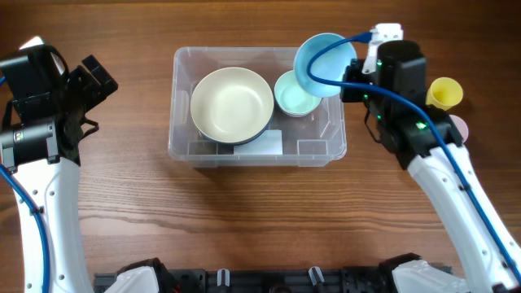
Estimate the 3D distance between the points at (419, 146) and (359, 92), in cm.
18.8
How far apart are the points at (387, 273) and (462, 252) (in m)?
0.28
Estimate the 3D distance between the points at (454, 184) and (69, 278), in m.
0.45
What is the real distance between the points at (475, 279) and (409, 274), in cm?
21.7
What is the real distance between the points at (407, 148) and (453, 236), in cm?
12.2
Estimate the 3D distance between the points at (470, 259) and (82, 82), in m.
0.60
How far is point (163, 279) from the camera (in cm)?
70.3
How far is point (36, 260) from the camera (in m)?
0.40
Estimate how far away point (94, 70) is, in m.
0.61
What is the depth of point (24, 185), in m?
0.42
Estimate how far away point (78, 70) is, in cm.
58.4
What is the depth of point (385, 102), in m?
0.55
